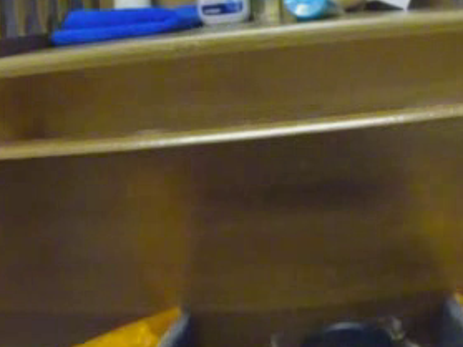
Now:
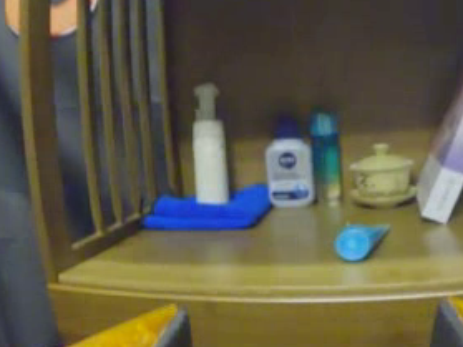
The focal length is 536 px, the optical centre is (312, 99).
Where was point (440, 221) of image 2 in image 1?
[399, 6]
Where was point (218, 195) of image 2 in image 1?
[139, 6]
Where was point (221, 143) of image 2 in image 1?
out of view
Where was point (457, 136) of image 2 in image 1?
out of view
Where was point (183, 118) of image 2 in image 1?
out of view
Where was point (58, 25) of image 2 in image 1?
out of view
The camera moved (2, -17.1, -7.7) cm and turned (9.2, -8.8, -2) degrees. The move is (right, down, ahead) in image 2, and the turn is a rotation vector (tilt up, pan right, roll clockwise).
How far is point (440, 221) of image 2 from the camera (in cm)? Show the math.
In image 1: (399, 6)
Lens distortion: too large to triangulate
Depth by eye ≈ 56.6 cm
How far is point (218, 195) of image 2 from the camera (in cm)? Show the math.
In image 1: (139, 6)
Lens distortion: too large to triangulate
Depth by eye ≈ 72.3 cm
